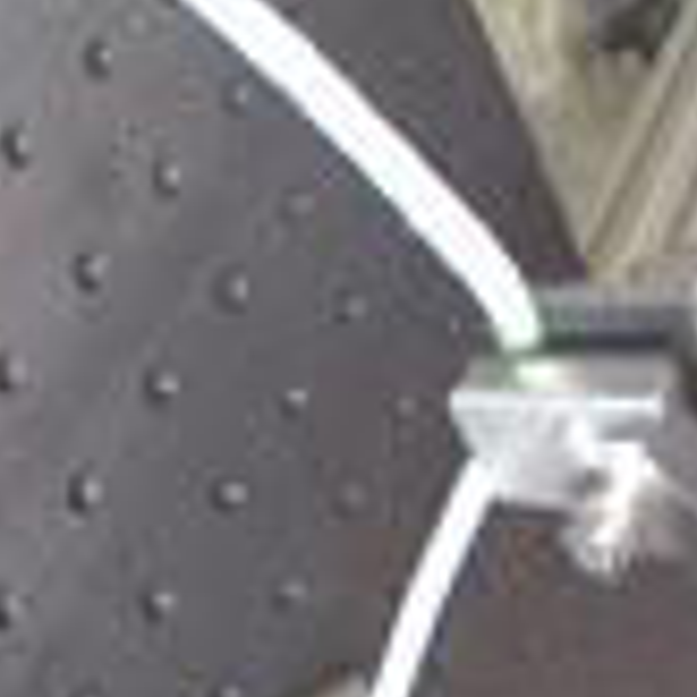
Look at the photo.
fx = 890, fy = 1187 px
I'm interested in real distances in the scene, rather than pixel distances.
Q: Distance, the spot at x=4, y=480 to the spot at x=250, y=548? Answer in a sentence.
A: That's roughly 5.9 centimeters.
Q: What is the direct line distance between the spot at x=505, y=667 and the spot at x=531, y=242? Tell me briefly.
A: 9.5 centimeters
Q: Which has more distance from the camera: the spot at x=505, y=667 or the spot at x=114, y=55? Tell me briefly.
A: The spot at x=505, y=667, by depth.
